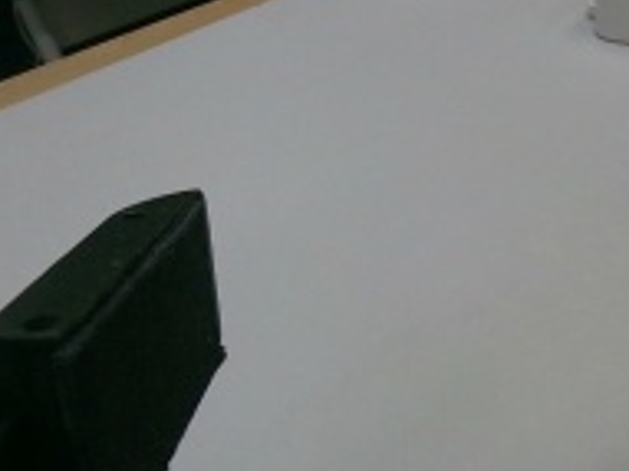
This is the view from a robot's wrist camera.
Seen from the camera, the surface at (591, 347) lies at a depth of 223 millimetres.
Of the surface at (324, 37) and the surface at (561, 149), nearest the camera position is the surface at (561, 149).
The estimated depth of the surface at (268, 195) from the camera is 339 millimetres.
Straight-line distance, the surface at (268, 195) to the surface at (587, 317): 161 millimetres.
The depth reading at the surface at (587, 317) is 233 millimetres.
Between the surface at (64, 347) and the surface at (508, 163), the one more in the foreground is the surface at (64, 347).
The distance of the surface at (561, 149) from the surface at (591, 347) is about 121 millimetres.
